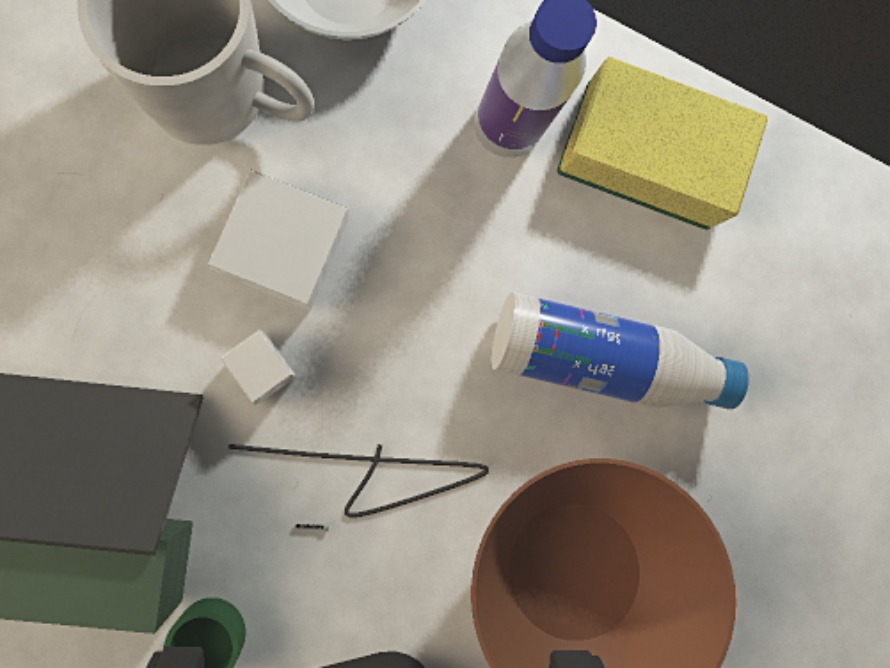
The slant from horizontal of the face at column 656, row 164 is 0°.
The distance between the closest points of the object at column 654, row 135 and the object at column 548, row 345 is 7.8 centimetres.
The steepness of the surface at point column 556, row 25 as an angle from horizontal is 0°.
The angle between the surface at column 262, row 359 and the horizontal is 0°.
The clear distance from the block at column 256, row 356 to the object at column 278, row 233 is 2.4 centimetres.
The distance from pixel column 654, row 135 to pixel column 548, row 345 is 15.0 centimetres.
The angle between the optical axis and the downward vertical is 9°.
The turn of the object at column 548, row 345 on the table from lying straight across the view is 13°.
